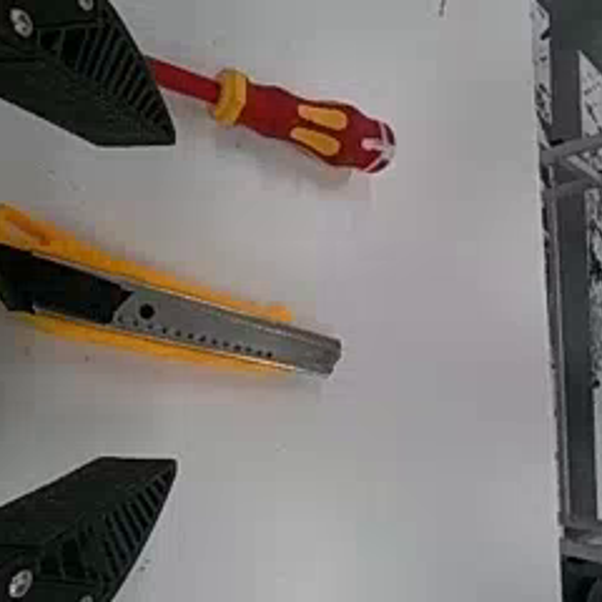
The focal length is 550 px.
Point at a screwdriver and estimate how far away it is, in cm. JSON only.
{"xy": [327, 129], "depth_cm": 26.1}
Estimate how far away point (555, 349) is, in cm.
206.5
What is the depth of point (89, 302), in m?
0.18
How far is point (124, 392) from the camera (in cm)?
20.7
